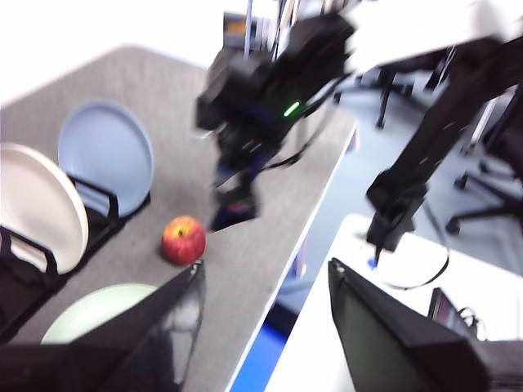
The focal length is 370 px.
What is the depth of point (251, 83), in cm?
38.0
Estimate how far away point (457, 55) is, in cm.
45.8
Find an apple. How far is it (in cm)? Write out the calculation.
Position in the image: (184, 233)
Edges: (183, 216), (183, 265)
Apparent size = 265 − 216 = 49 px
Real size ≈ 8.0 cm
Depth = focal length × real size / apparent size = 370 × 8.0 / 49 = 60.4 cm
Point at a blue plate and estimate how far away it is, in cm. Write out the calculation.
Position in the image: (104, 143)
Edges: (68, 118), (150, 184)
Apparent size = √((150 − 68)² + (184 − 118)²) = 105 px
Real size ≈ 19.3 cm
Depth = focal length × real size / apparent size = 370 × 19.3 / 105 = 68.0 cm
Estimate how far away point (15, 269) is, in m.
0.577
